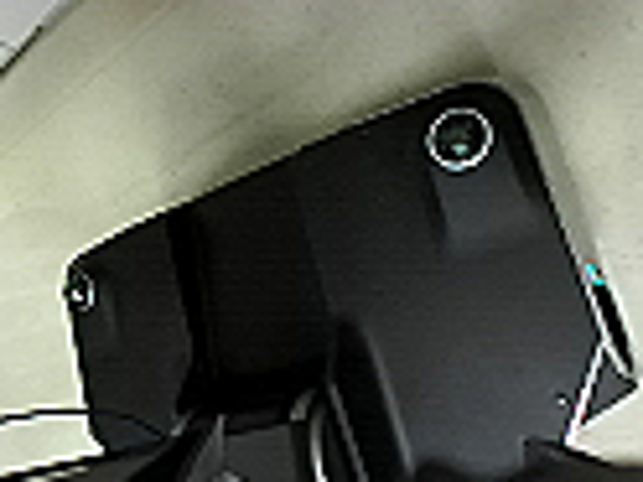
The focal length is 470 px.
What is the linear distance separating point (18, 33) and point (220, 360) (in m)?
0.818

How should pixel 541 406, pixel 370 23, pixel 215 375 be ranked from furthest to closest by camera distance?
pixel 370 23 > pixel 215 375 > pixel 541 406

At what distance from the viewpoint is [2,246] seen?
119.4cm

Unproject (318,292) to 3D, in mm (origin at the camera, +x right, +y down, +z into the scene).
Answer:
(-3, 58, 519)

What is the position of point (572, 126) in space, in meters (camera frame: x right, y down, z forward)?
(0.324, -0.148, 0.621)

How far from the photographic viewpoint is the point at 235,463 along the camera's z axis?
1.382ft

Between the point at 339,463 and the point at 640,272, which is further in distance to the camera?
the point at 640,272

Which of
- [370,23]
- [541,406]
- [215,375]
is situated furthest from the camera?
[370,23]

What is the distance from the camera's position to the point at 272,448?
16.03 inches

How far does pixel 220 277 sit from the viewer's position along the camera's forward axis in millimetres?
598

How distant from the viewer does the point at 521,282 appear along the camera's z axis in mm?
400

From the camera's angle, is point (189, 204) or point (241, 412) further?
point (189, 204)

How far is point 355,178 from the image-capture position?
470 millimetres

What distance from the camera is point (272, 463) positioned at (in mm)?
405

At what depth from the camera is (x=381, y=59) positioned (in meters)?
0.740

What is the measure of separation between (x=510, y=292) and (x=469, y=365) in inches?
2.88

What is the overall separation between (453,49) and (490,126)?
0.342 metres

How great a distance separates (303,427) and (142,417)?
0.300 meters

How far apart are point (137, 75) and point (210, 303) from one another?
0.584 m

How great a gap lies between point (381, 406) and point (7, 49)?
3.360 feet

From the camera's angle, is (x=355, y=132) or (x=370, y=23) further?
(x=370, y=23)

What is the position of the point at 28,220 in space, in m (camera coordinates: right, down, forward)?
(-0.729, -0.052, 1.132)

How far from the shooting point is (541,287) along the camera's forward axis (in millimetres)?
393
